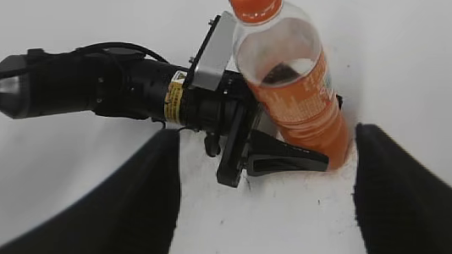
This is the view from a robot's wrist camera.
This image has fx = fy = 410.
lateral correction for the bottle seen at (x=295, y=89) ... Right.
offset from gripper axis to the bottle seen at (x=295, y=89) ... Right by 2.0 centimetres; down by 4.7 centimetres.
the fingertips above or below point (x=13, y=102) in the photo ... Below.
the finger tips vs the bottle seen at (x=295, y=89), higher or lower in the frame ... Lower.
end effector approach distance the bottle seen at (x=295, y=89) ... 13.9 centimetres.
